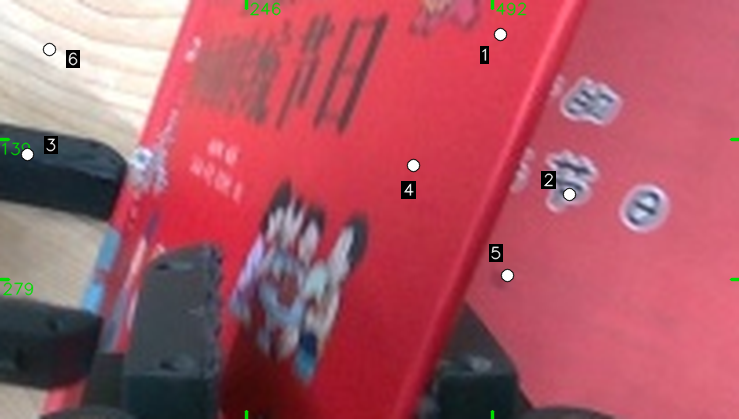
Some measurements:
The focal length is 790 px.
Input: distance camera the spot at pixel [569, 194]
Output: approx. 188 mm
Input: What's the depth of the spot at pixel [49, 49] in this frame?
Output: approx. 258 mm
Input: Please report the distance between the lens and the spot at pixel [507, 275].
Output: approx. 189 mm
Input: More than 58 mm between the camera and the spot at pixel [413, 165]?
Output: yes
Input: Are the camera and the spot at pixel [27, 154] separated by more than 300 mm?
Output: no
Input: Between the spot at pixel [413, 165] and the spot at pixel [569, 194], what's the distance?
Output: approx. 118 mm
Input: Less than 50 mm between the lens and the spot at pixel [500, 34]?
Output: no
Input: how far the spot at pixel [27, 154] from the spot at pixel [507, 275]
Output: approx. 135 mm
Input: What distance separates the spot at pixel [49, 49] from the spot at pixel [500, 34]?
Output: approx. 226 mm
